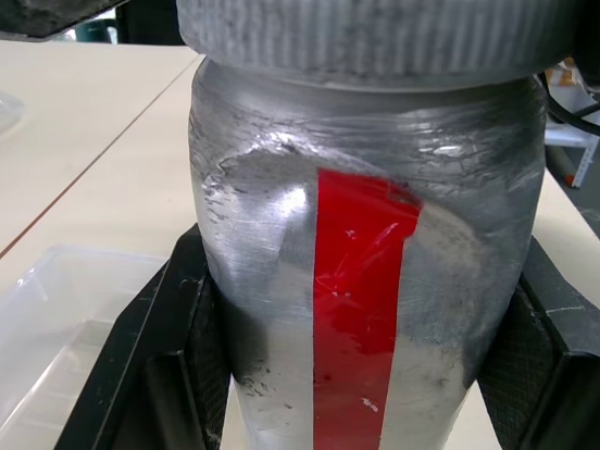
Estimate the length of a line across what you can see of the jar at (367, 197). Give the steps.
Real size ≈ 4.9 cm
Endpoints: (195, 197), (537, 197)
Size in pixels = 537 - 195 = 342 px
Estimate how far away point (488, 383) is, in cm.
7.3
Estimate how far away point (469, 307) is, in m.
0.059
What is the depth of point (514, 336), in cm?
6.4
